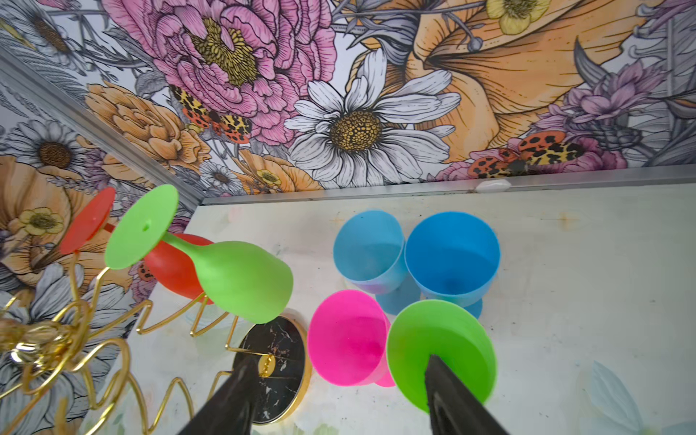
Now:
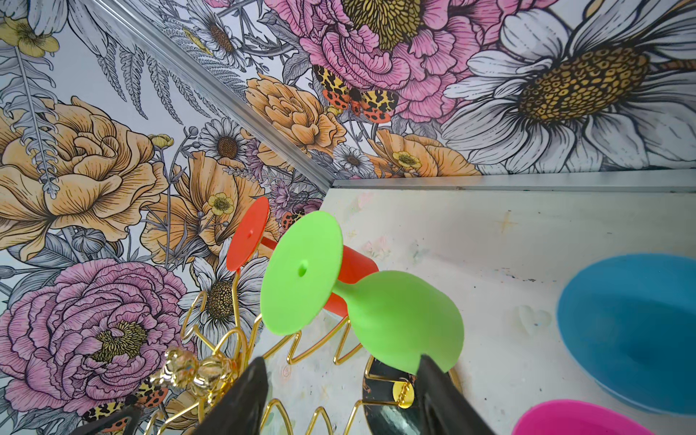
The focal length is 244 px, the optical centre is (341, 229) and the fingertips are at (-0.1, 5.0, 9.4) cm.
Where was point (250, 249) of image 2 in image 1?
[90, 233]
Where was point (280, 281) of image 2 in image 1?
[127, 238]
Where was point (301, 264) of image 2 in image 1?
[145, 223]
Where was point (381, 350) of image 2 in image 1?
[220, 294]
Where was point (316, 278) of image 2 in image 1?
[156, 228]
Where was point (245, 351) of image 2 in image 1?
[85, 318]
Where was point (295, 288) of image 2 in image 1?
[139, 238]
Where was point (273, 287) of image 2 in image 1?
[120, 242]
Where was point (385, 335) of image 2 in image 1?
[224, 282]
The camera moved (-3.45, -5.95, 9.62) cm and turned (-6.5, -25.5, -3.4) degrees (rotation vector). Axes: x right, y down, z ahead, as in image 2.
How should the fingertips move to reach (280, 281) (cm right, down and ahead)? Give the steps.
Match in image 1: (127, 238)
Lens distortion: small
Corrected for the turn = (127, 238) rotated by (6.5, 25.5, 3.4) degrees = (272, 204)
Disparity in y = 204 - 281 = -77 px
Pixels from centre = 204 - 229 = -25 px
Depth = (focal length * move down - pixels from centre * move ahead) / disparity = (244 * (-5.95) - (-25) * 9.62) / (-77) = (-1451.8 - (-240.5)) / (-77) = -1211.3 / (-77) = 15.7 cm
Right of the camera: about -3.9 cm
Down from the camera: about 3.1 cm
From the fingertips = (right, down, depth) - fingertips = (-3.9, 3.1, 15.7) - (-0.1, 5.0, 9.4) = (-3.8, -1.9, 6.3) cm
If I closed now, would that point be between the fingertips? no
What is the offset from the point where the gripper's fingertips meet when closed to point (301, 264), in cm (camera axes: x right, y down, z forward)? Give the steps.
Match in image 1: (145, 223)
Lens distortion: small
Corrected for the turn = (145, 223) rotated by (6.5, 25.5, 3.4) degrees = (284, 192)
Disparity in y = 192 - 264 = -72 px
Pixels from centre = 192 - 229 = -37 px
Depth = (focal length * move down - pixels from centre * move ahead) / disparity = (244 * (-5.95) - (-37) * 9.62) / (-72) = (-1451.8 - (-355.94)) / (-72) = -1095.86 / (-72) = 15.2 cm
Right of the camera: about -2.5 cm
Down from the camera: about 2.0 cm
From the fingertips = (right, down, depth) - fingertips = (-2.5, 2.0, 15.2) - (-0.1, 5.0, 9.4) = (-2.4, -3.0, 5.8) cm
If I closed now, would that point be between the fingertips? no
